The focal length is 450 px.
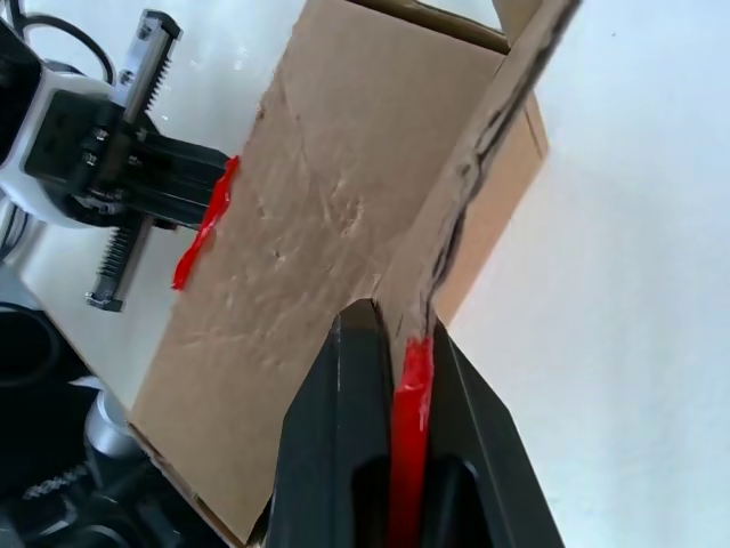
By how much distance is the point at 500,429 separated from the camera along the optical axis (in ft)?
0.207

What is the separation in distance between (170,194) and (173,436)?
0.308 ft

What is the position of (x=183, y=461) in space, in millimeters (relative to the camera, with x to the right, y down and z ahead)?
(-46, 51, 118)

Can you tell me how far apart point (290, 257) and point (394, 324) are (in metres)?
0.045

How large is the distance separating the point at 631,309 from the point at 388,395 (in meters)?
0.143

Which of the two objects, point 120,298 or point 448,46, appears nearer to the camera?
point 448,46

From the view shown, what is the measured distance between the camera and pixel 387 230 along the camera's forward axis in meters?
0.104

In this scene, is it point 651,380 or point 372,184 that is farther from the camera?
point 651,380

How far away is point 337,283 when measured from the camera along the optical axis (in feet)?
0.355

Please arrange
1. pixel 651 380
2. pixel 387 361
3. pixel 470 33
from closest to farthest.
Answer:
pixel 387 361, pixel 470 33, pixel 651 380

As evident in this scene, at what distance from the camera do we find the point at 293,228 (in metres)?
0.114

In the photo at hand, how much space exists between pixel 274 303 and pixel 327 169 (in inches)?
1.43

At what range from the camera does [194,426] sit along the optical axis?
0.119 meters

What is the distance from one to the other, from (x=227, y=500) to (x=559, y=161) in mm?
168

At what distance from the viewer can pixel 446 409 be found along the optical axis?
0.211ft

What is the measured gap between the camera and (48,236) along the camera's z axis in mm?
333

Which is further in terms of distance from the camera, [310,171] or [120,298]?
[120,298]

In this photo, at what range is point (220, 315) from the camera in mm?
122

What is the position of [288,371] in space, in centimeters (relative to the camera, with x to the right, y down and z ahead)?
(-1.7, 2.5, 11.0)

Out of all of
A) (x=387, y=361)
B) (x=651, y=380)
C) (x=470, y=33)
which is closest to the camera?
(x=387, y=361)

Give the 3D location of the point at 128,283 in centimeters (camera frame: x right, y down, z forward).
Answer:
(-10.5, 0.6, 20.3)

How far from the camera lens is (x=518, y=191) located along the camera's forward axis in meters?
0.179

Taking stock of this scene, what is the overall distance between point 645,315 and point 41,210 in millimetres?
243
